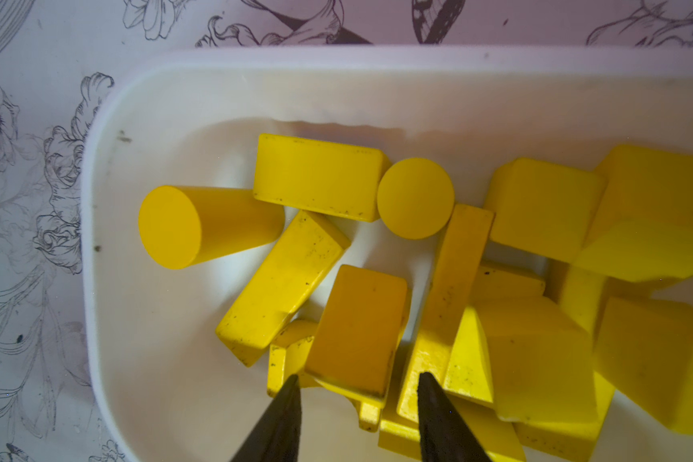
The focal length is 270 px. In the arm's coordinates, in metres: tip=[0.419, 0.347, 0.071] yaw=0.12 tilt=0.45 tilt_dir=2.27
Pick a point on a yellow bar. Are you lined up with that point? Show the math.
Yellow bar: pixel (355, 329)
Spot straight below the gripper: (360, 390)
Error right in the picture ~ -0.003 m
Error up in the picture ~ 0.018 m
Picture right, in the arm's axes = (cos(yaw), sin(yaw)) = (cos(0.12), sin(0.12)) = (0.993, 0.120)
Picture up, in the arm's axes = (-sin(yaw), cos(yaw)) = (-0.120, 0.993)
Move = error right * picture right + error up * picture up = -0.003 * (0.993, 0.120) + 0.018 * (-0.120, 0.993) = (-0.005, 0.018) m
New position = tip + move = (0.419, 0.347) + (-0.005, 0.018) = (0.414, 0.365) m
Length of the move = sqrt((-0.005)**2 + 0.018**2) = 0.019 m
Lined up (within 0.02 m)? 0.019 < 0.02, so yes
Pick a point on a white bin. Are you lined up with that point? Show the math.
White bin: pixel (92, 250)
Spot straight below the gripper: (360, 390)
Error right in the picture ~ -0.109 m
Error up in the picture ~ 0.042 m
Picture right, in the arm's axes = (cos(yaw), sin(yaw)) = (cos(0.12), sin(0.12)) = (0.993, 0.120)
Picture up, in the arm's axes = (-sin(yaw), cos(yaw)) = (-0.120, 0.993)
Move = error right * picture right + error up * picture up = -0.109 * (0.993, 0.120) + 0.042 * (-0.120, 0.993) = (-0.113, 0.029) m
New position = tip + move = (0.419, 0.347) + (-0.113, 0.029) = (0.306, 0.376) m
Length of the move = sqrt((-0.113)**2 + 0.029**2) = 0.117 m
Lined up (within 0.02 m)? 0.117 >= 0.02, so no
